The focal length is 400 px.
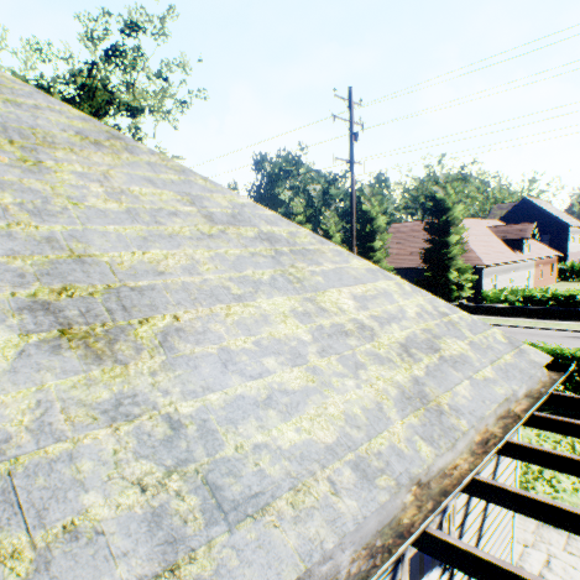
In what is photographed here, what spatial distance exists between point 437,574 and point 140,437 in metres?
3.52

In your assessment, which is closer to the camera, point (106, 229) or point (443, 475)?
point (443, 475)

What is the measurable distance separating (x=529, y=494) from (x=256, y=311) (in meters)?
2.33

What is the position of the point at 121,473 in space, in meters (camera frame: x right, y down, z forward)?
(-0.78, 0.85, 1.72)

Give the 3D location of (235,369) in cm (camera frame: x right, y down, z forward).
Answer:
(-37, 53, 256)

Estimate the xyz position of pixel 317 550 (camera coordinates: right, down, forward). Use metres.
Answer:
(0.13, 1.28, 1.85)

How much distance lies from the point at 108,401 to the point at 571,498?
30.5ft

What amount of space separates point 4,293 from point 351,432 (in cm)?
230

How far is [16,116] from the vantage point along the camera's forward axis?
397cm

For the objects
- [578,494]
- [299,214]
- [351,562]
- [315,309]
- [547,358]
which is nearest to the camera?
[351,562]

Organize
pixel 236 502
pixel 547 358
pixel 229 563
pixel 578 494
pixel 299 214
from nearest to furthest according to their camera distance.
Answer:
1. pixel 229 563
2. pixel 236 502
3. pixel 547 358
4. pixel 578 494
5. pixel 299 214

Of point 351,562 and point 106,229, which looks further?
point 106,229

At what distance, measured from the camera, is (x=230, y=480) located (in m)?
1.93

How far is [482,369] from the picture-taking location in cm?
412

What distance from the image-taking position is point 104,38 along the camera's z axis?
25.3m

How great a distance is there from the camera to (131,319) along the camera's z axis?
250 cm

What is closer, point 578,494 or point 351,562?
point 351,562

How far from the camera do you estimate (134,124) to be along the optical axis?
2544cm

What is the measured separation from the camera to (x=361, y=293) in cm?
426

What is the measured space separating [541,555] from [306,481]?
6.51 metres

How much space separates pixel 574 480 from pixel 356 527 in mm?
8700

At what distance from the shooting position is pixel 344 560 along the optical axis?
6.67 ft

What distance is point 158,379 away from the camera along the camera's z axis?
2.22 meters
